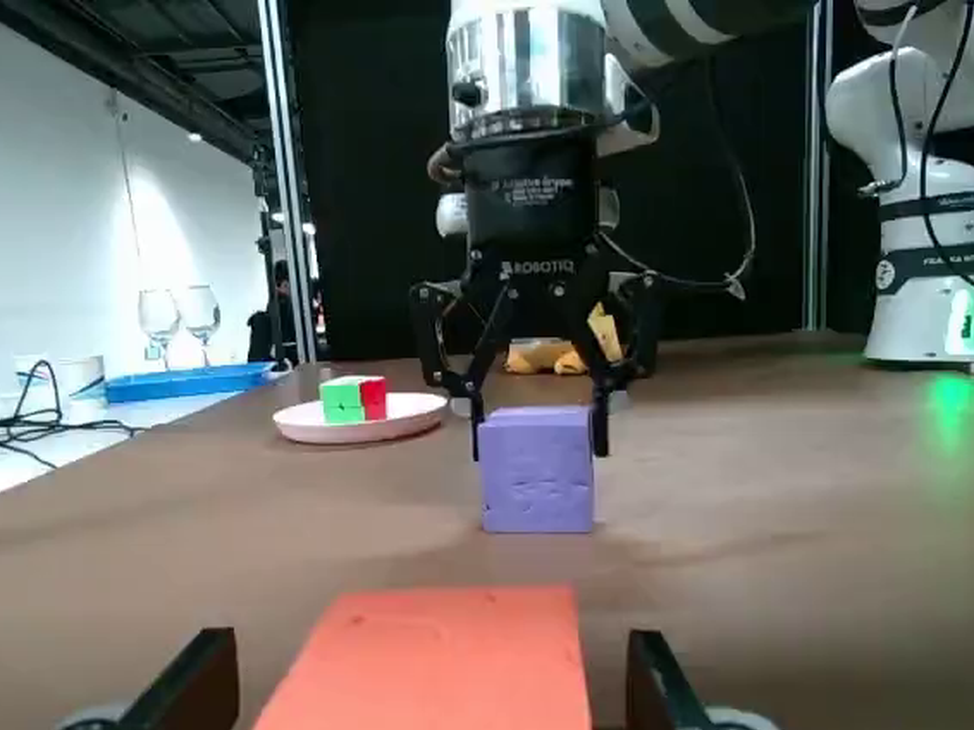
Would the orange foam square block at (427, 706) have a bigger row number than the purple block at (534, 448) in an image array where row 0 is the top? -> yes
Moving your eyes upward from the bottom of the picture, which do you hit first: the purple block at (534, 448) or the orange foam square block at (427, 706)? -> the orange foam square block
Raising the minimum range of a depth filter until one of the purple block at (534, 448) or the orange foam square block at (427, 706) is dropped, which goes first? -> the orange foam square block
